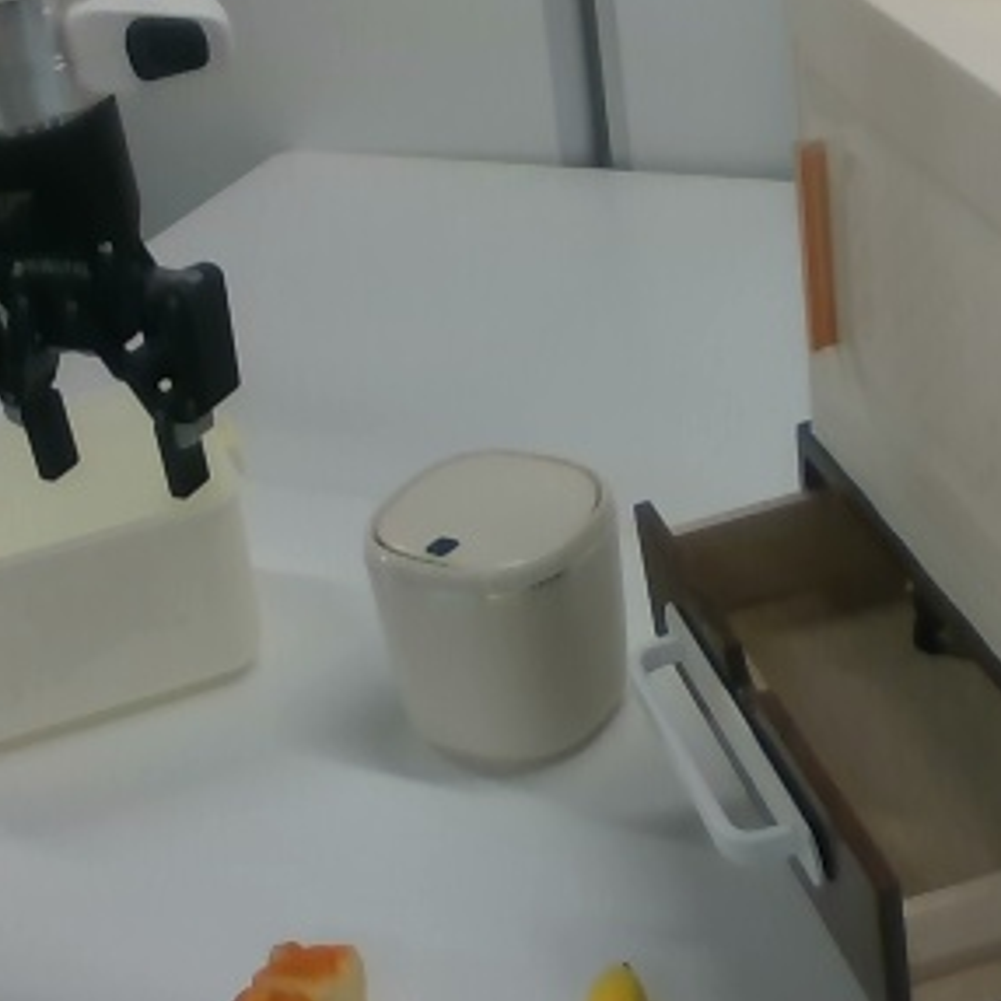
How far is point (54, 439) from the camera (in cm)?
95.3
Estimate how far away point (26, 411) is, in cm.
93.6
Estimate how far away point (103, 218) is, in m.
0.854
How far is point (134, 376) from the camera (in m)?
0.888
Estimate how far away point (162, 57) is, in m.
0.832
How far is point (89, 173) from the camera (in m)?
0.844
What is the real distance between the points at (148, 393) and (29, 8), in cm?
16.7
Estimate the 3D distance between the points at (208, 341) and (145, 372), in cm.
3.3
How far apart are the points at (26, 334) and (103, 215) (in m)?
0.075
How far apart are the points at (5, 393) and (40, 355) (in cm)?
2.6
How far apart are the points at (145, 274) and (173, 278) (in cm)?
1.4
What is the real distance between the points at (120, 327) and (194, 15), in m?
0.132
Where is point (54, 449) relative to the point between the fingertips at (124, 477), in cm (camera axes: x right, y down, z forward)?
-3.3, -1.3, 0.7
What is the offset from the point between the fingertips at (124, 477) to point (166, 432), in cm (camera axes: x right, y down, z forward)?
2.6, -1.6, -4.3
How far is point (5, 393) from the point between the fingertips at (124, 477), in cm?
6.3
